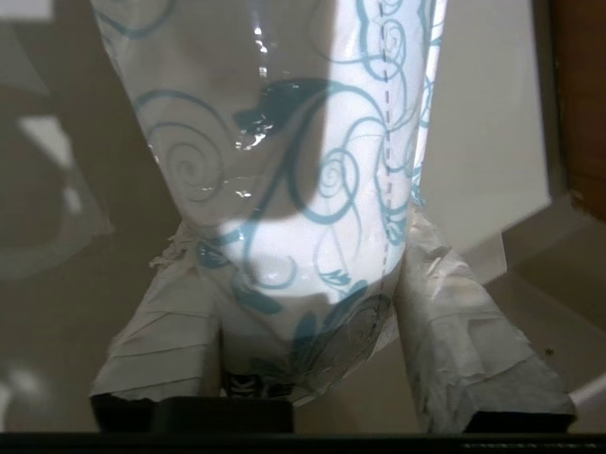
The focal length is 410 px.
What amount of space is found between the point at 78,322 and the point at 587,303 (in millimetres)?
430

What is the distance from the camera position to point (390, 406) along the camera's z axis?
0.404 meters

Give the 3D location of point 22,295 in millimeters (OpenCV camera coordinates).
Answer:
(-206, 50, 283)

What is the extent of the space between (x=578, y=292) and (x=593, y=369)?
0.065 metres

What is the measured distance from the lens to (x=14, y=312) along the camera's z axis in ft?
0.949

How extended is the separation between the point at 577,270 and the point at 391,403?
0.676ft

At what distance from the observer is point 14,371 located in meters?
0.316

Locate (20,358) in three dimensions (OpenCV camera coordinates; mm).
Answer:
(-229, 107, 311)

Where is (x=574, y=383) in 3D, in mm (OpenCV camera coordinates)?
(223, 129, 350)

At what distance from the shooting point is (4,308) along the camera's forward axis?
286mm

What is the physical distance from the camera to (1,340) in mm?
298

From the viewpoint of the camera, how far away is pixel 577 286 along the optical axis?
14.70 inches

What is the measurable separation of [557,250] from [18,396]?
0.483 meters

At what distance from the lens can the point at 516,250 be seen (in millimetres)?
428

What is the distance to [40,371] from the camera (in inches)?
12.49

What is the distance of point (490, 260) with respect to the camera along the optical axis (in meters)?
0.433

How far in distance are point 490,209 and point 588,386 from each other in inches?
6.53

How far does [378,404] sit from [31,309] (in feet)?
1.059
